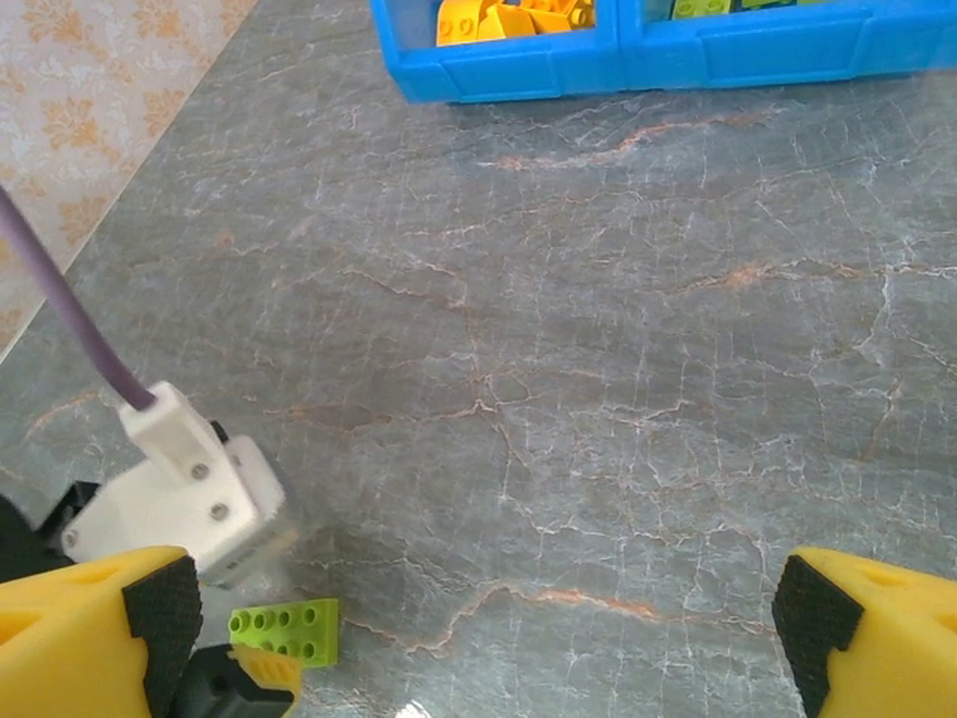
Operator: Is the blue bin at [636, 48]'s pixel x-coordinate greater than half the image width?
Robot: Yes
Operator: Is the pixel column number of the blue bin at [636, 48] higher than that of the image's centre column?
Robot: Yes
